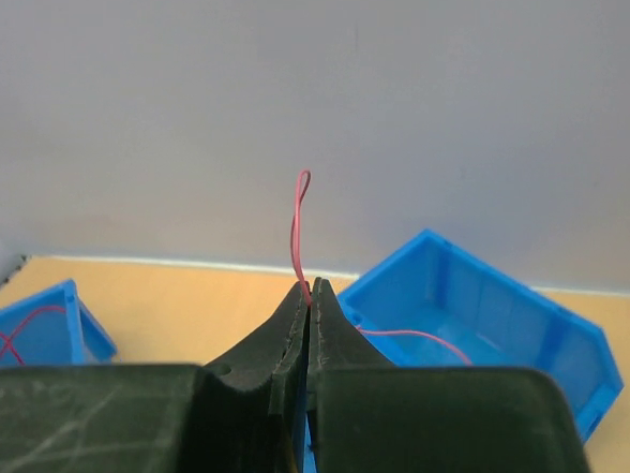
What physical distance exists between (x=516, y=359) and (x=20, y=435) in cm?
50.7

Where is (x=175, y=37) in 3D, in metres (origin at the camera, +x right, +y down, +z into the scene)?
(-0.143, -0.204, 0.435)

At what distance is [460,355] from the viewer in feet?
1.586

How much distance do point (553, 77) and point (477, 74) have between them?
2.56 inches

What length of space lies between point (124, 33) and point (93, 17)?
0.112ft

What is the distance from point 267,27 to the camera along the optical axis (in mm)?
403

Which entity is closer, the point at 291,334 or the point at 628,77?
the point at 291,334

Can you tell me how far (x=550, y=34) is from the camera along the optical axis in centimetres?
34.5

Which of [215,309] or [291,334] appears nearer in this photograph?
[291,334]

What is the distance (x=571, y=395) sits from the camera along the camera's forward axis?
1.356 ft

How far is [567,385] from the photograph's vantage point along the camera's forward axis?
41.3 cm

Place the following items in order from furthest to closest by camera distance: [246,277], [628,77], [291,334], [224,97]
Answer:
[246,277] > [224,97] > [628,77] > [291,334]

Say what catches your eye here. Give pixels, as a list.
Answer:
- red cable [295,224]
- red wire [13,335]

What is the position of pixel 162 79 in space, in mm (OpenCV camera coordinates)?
(-170, -174, 473)

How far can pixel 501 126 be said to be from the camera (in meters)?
0.408

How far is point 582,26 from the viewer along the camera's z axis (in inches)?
13.16

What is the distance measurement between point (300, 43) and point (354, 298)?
0.256 metres

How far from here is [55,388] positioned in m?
0.034
